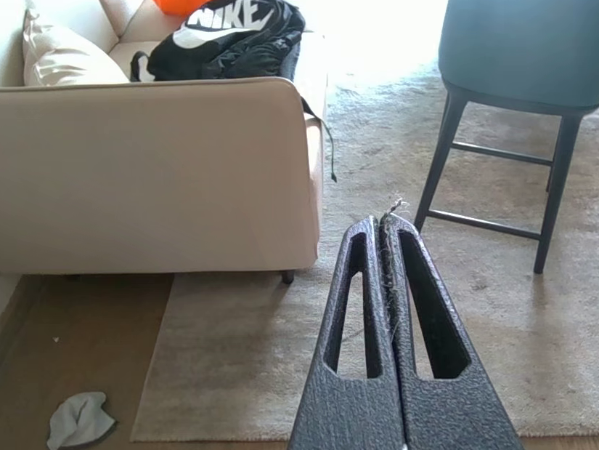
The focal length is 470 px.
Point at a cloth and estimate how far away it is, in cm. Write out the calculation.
Location: (79, 419)
Edge pixels: (70, 396), (84, 445)
Size in the image = √((84 - 70)² + (445 - 396)²) = 51 px
Real size ≈ 11.9 cm
Distance from the camera = focal length · real size / size in the image = 470 · 11.9 / 51 = 109.7 cm
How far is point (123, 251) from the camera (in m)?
1.152
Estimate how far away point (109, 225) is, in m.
1.077
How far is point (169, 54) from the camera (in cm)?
119.4
